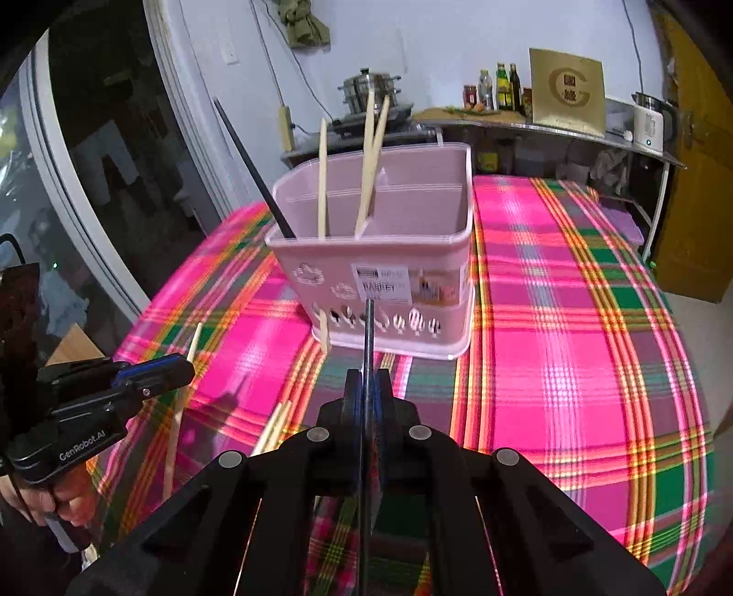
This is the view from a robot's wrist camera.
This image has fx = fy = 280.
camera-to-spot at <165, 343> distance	0.321 m
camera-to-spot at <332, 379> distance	0.228 m
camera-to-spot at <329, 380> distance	0.228 m
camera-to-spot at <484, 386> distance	0.190 m
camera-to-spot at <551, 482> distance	0.052 m
